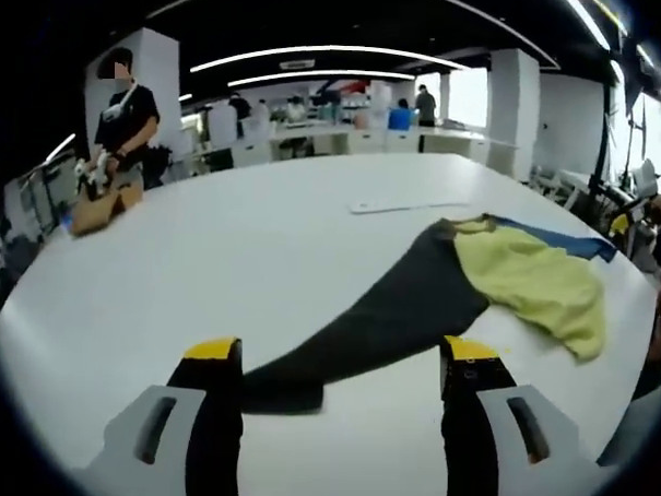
> Range to the broad white table @ <199, 258>?
36.4 cm
> Determine the distance from the thin pale flat sheet @ <409, 204> to the broad white table @ <199, 258>.
44.2 cm
> Compare the depth of the spot at <186, 174> and the thin pale flat sheet @ <409, 204>. Which is farther?
the spot at <186, 174>
